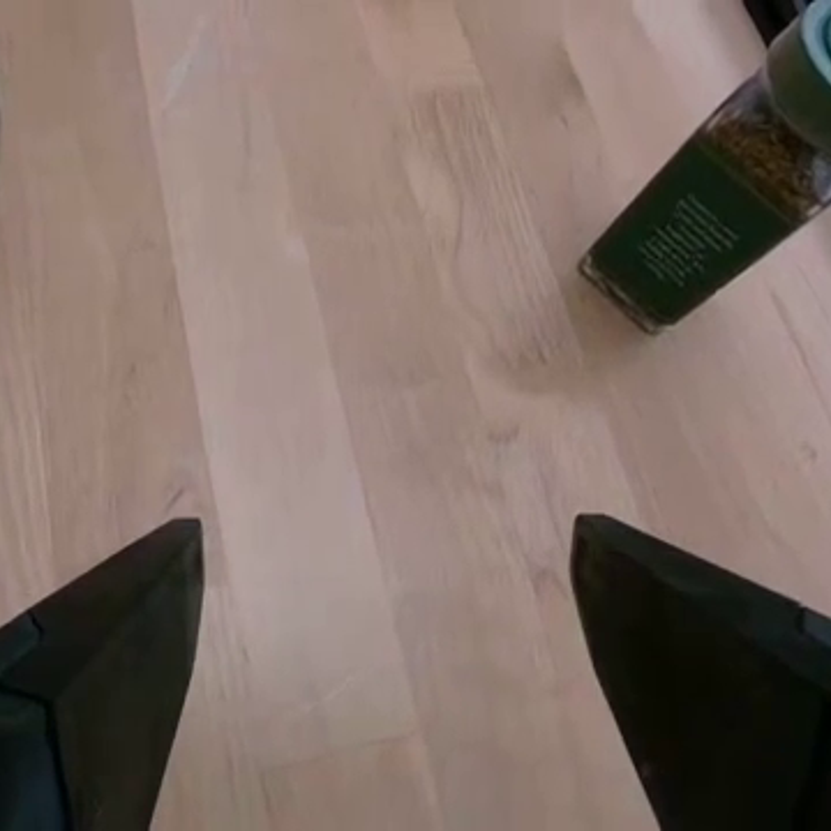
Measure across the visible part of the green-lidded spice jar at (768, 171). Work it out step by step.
Real span ~ 4.0 cm
Opposite edges: (713, 116), (813, 216)
Apparent span = sqrt((813 - 713)**2 + (216 - 116)**2) = 141 px
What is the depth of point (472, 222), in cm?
28.4
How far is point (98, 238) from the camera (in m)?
0.25
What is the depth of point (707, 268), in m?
0.24
